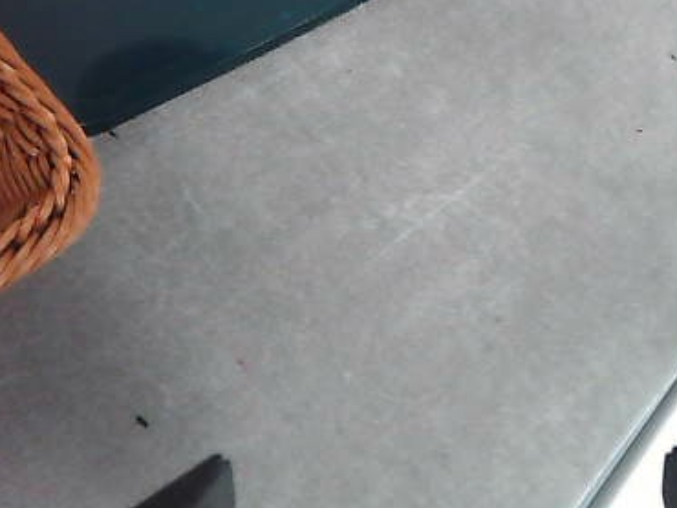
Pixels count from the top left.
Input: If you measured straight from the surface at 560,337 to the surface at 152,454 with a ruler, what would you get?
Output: I get 19.7 cm.
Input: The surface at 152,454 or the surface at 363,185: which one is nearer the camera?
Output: The surface at 152,454.
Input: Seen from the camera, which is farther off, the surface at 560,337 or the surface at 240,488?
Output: The surface at 560,337 is more distant.
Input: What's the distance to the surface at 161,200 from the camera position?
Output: Maybe 36.0 cm.
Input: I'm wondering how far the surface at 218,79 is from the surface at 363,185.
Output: The distance is about 8.1 cm.
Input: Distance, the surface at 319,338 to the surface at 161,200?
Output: Looks like 8.7 cm.
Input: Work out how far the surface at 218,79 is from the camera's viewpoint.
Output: I'd say 39.3 cm.
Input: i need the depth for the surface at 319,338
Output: Depth: 35.7 cm.
